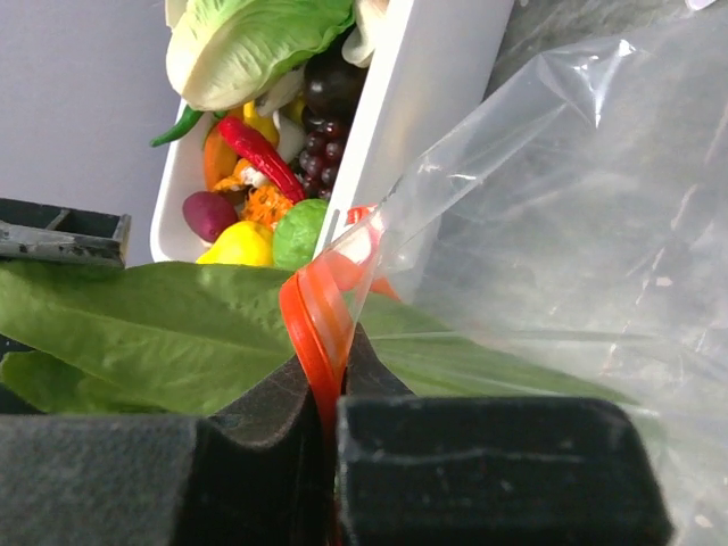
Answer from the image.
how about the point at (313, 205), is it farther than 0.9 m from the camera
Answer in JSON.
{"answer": false}
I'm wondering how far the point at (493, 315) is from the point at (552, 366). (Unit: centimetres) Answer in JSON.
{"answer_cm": 6.0}
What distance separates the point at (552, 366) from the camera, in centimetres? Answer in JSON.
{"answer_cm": 36.0}
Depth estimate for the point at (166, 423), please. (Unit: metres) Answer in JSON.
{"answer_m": 0.033}
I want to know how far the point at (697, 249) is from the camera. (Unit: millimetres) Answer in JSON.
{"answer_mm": 303}
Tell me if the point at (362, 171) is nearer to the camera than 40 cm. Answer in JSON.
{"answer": true}
